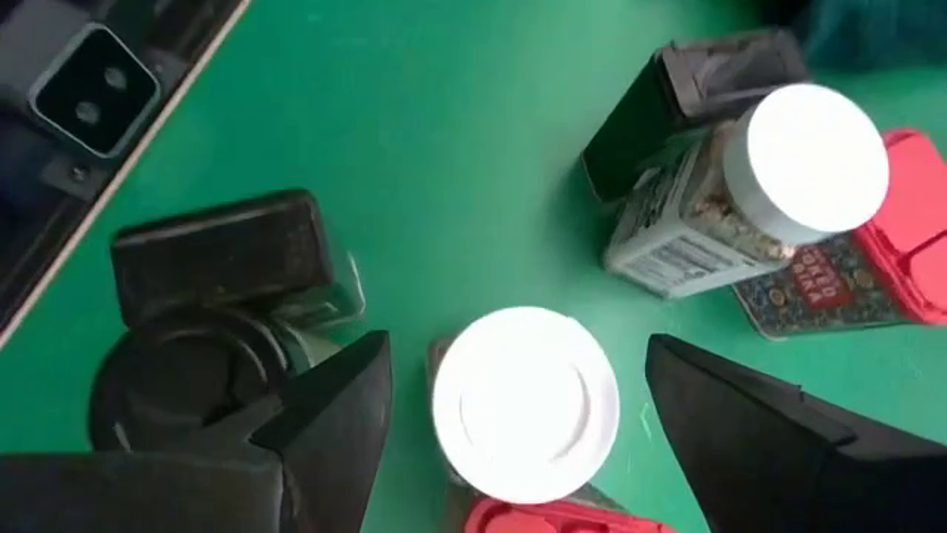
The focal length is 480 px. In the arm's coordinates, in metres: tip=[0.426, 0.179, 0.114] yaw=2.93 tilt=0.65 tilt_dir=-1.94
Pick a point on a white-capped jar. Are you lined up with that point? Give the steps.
White-capped jar: at (527, 400)
Going straight down, the gripper lands at: (524, 352)
Error right in the picture ≈ 0.000 m
Error up in the picture ≈ -0.010 m
Picture right, in the arm's axes = (cos(yaw), sin(yaw)) = (cos(2.93), sin(2.93)) = (-0.978, 0.210)
Picture up, in the arm's axes = (-sin(yaw), cos(yaw)) = (-0.210, -0.978)
Move = error right × picture right + error up × picture up = 0.000 × (-0.978, 0.210) + (-0.010) × (-0.210, -0.978) = (0.002, 0.010) m
Target = tip + move = (0.426, 0.179) + (0.002, 0.010) = (0.428, 0.189) m
Length of the move = √(0.002² + 0.010²) = 0.010 m
Lined up (within 0.02 m)? 0.010 < 0.02, so yes
